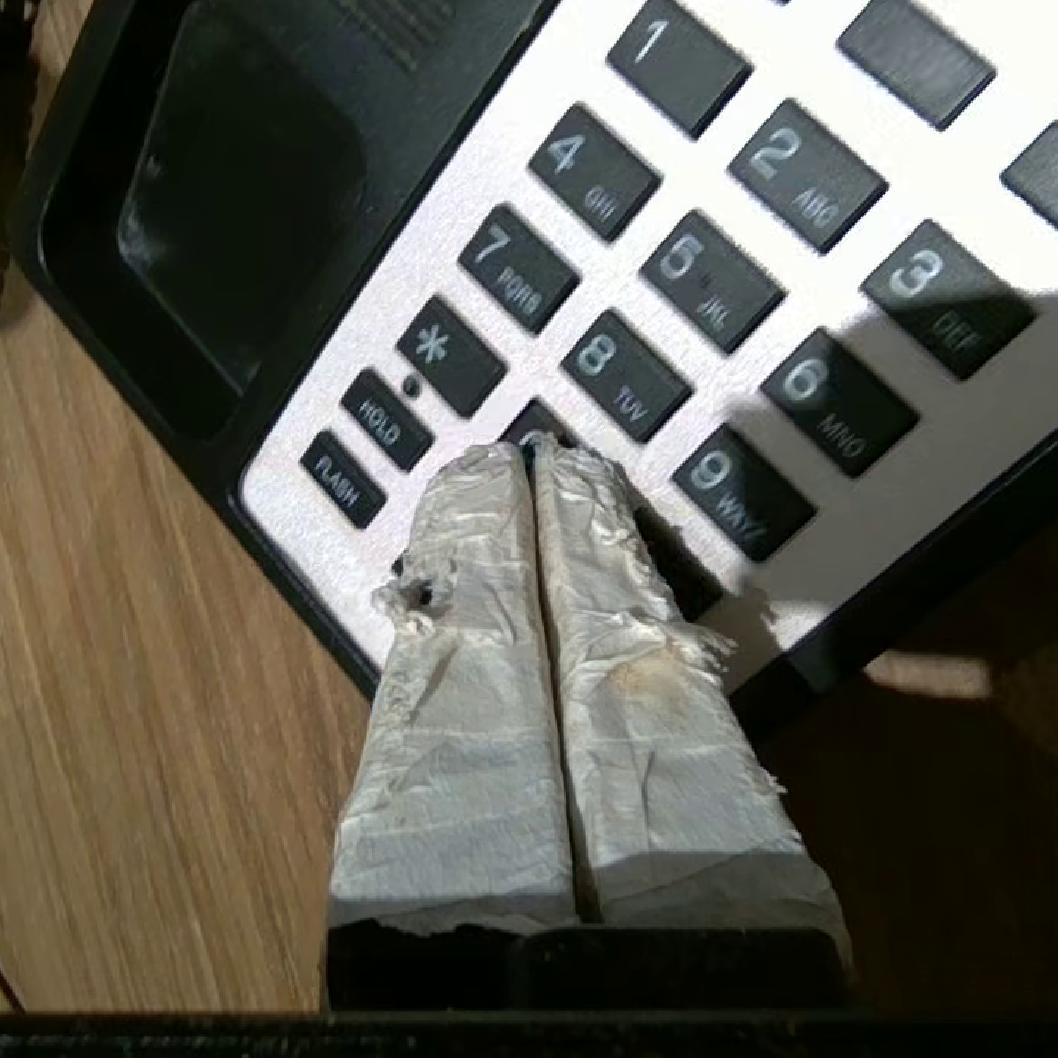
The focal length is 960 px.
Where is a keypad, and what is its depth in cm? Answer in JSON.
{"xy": [720, 278], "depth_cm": 11.0}
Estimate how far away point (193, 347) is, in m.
0.163
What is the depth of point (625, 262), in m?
0.116
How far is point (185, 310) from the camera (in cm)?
16.3
